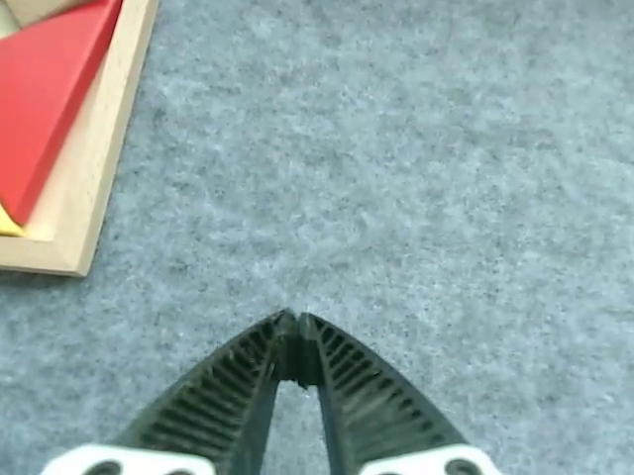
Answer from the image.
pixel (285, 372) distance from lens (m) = 0.115
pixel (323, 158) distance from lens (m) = 0.166
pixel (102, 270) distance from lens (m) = 0.150
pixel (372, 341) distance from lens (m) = 0.147
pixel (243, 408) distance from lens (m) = 0.089
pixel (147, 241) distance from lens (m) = 0.154
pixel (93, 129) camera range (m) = 0.155
